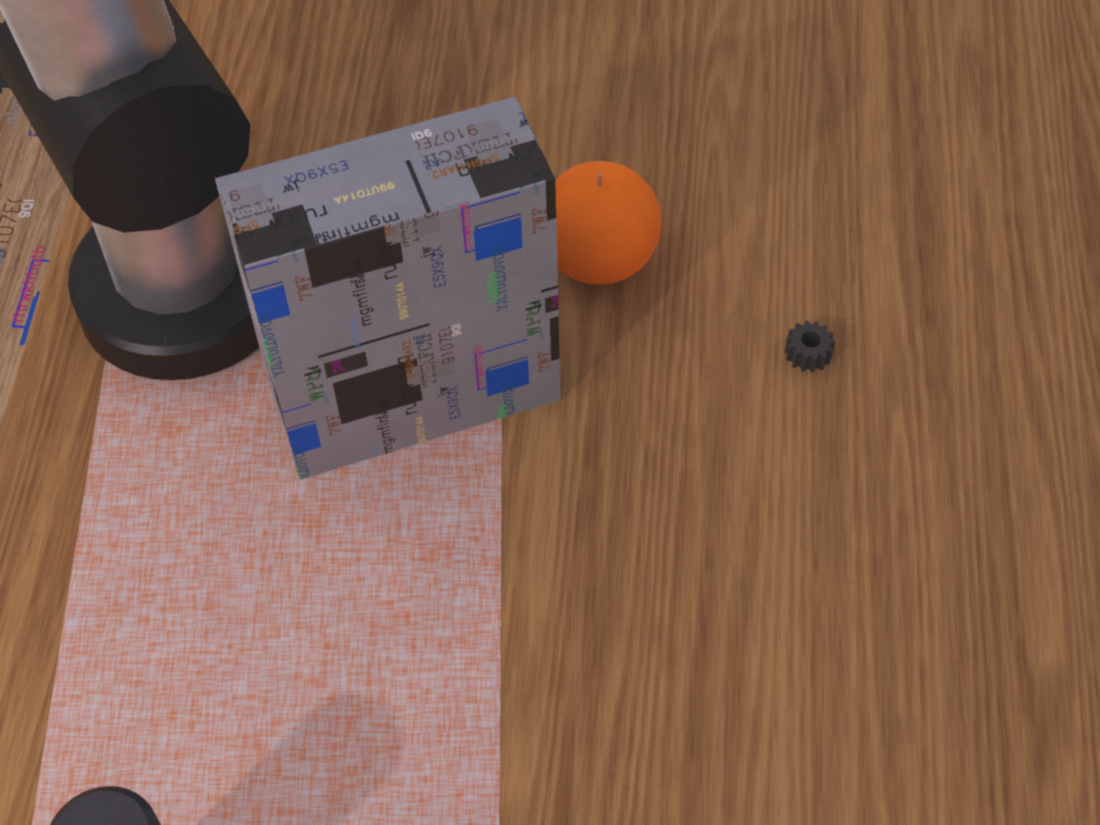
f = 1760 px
From the lens, point x=842, y=35 is about 128.1 cm away.
For the gear at x=812, y=339 versus the box at x=401, y=282, the deeper object is the gear.
Seen from the camera, point x=512, y=346 lies at a depth of 104.2 cm.
The distance from the camera to point x=616, y=166 comes out to 112.6 cm.
A straight line from the box at x=401, y=282 to point x=616, y=166 would be 22.5 cm long.
Seen from the camera, point x=98, y=253 lies at a depth of 113.5 cm.
The distance from the camera to point x=409, y=413 is 106.1 cm.
